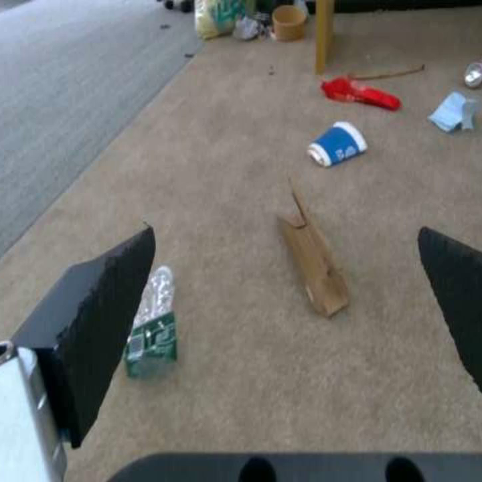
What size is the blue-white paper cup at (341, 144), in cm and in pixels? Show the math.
True size ~ 12.3 cm
Endpoints: (318, 163), (358, 130)
Size in pixels = sqrt((358 - 318)**2 + (163 - 130)**2) = 52 px
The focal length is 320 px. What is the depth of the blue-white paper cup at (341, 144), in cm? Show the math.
Depth = focal length * true size / size in pixels = 320 * 12.3 / 52 = 75.7 cm
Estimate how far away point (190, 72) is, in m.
1.264
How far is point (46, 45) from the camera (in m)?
1.809
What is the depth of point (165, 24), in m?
1.818
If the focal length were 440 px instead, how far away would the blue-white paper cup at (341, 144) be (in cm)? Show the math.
Depth = focal length * true size / size in pixels = 440 * 12.3 / 52 = 104.1 cm
